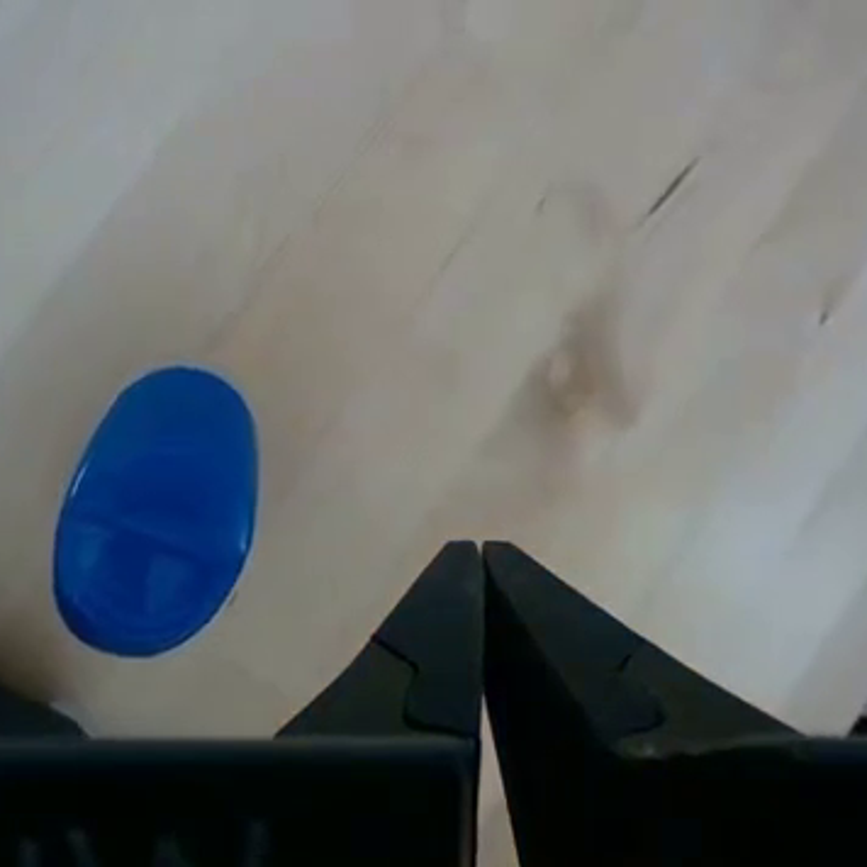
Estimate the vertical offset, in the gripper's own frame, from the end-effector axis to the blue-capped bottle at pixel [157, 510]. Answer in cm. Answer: It's 2.3 cm down in the gripper's frame.
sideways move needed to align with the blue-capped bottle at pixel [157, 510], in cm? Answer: Probably 6.7 cm to the left.
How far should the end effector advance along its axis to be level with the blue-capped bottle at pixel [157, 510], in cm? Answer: Close to 7.4 cm.
